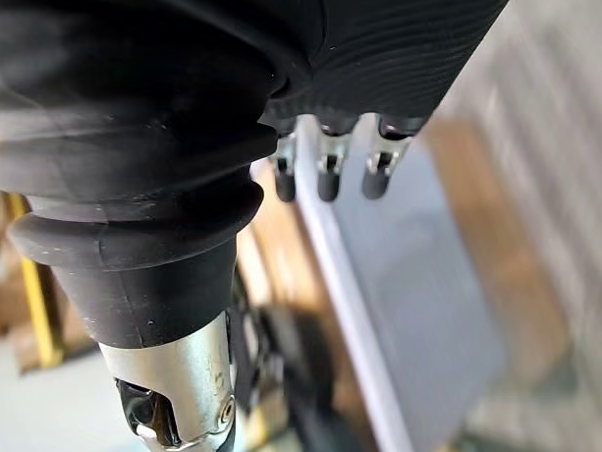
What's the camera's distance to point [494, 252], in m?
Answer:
0.628 metres
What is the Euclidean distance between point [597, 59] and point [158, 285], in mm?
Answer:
657 millimetres
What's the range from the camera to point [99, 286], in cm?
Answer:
5.8 centimetres
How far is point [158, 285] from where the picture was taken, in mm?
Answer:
60 millimetres
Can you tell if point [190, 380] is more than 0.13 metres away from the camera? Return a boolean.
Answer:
false
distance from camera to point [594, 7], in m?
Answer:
0.429 metres
